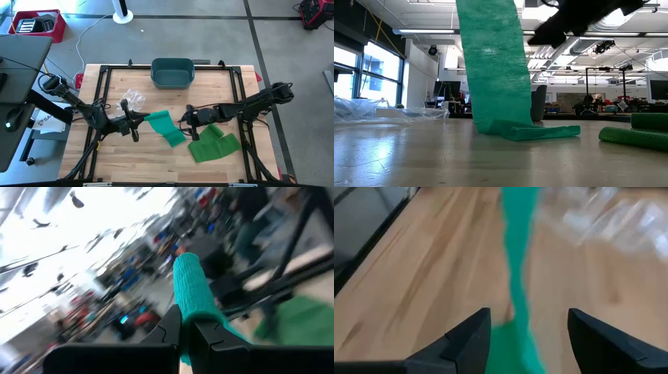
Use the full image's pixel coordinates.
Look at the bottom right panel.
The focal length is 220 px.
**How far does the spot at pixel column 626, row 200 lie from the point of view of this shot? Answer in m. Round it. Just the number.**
0.45

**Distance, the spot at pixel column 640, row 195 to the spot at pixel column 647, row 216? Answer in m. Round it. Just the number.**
0.09

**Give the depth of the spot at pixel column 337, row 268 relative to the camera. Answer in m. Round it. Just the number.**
0.35

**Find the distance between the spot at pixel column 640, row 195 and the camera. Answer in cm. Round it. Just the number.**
46

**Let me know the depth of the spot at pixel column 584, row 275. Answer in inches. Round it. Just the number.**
13

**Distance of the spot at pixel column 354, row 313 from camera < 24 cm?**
No.

